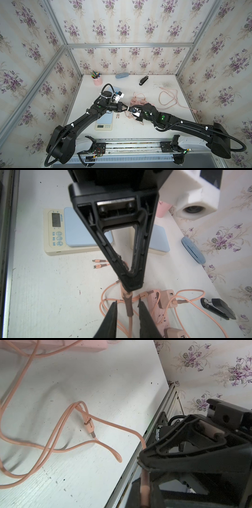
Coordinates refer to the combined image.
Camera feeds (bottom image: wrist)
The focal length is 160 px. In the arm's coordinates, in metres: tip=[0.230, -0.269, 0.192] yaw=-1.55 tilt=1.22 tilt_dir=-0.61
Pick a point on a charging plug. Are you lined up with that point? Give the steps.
Charging plug: at (144, 493)
Spot straight below the gripper: (12, 481)
Error right in the picture: about -0.011 m, after correcting for the viewing angle (in raw pixels, the point is right of the landing spot)
Error up in the picture: about 0.000 m
Picture right, in the arm's axes = (cos(yaw), sin(yaw)) = (cos(-1.55), sin(-1.55)) = (0.021, -1.000)
Picture up, in the arm's axes = (-sin(yaw), cos(yaw)) = (1.000, 0.021)
Move = error right * picture right + error up * picture up = -0.011 * (0.021, -1.000) + 0.000 * (1.000, 0.021) = (0.000, 0.011) m
Target = tip + move = (0.230, -0.269) + (0.000, 0.011) = (0.230, -0.258) m
Distance to move = sqrt(0.000^2 + 0.011^2) = 0.011 m
Lined up (within 0.02 m)? 0.011 < 0.02, so yes
